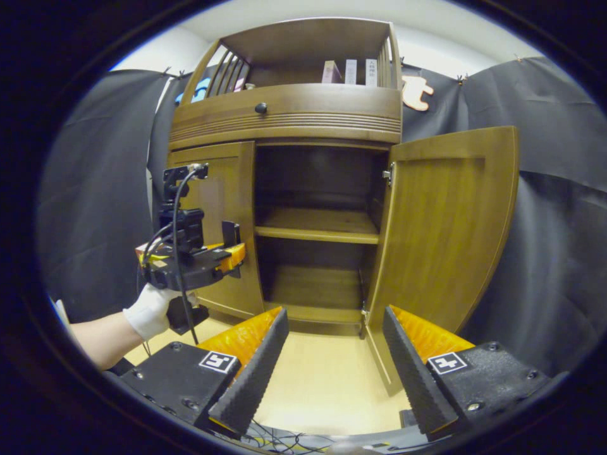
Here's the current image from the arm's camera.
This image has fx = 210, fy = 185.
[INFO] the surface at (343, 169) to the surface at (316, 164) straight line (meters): 0.097
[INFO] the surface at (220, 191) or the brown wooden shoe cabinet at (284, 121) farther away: surface at (220, 191)
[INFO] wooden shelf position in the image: (316, 227)
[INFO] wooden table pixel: no wooden table visible
